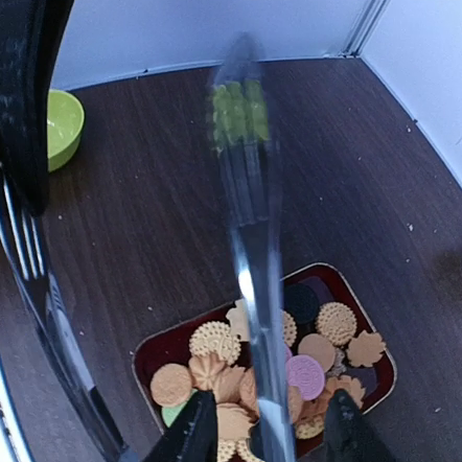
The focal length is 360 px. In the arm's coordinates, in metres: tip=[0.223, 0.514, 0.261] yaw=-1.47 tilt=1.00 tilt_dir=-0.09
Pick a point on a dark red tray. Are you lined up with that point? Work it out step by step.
Dark red tray: at (169, 346)
Going straight down, the gripper lands at: (197, 411)
Error right in the image ≈ -0.029 m
Error up in the image ≈ 0.060 m
Image right, in the arm's axes = (cos(yaw), sin(yaw)) = (cos(-1.47), sin(-1.47)) = (0.101, -0.995)
Image up, in the arm's axes = (-sin(yaw), cos(yaw)) = (0.995, 0.101)
Move = error right × image right + error up × image up = -0.029 × (0.101, -0.995) + 0.060 × (0.995, 0.101) = (0.057, 0.035) m
New position = tip + move = (0.223, 0.514) + (0.057, 0.035) = (0.280, 0.549) m
Length of the move = √(0.057² + 0.035²) = 0.067 m
Lined up (within 0.02 m)? 0.067 ≥ 0.02, so no
